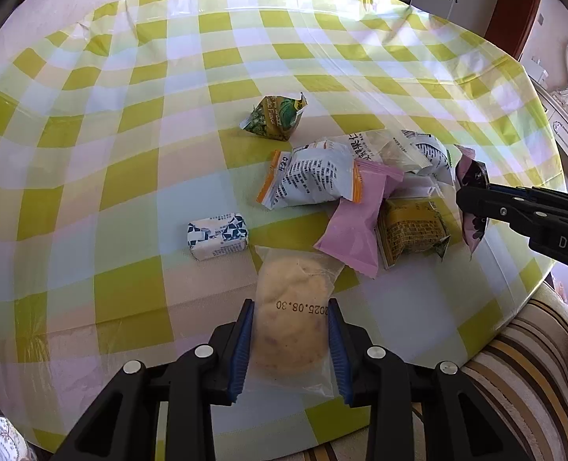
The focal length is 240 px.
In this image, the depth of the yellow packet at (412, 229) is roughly 5.4 inches.
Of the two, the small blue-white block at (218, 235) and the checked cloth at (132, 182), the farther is the checked cloth.
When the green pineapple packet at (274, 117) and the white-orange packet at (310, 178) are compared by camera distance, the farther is the green pineapple packet.
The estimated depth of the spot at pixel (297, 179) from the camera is 5.7 inches.
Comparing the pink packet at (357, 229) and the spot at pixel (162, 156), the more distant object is the spot at pixel (162, 156).
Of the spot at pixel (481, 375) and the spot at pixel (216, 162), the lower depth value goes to the spot at pixel (481, 375).
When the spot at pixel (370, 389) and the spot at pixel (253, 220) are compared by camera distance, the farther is the spot at pixel (253, 220).
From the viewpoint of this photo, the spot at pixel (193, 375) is 2.3 inches away.
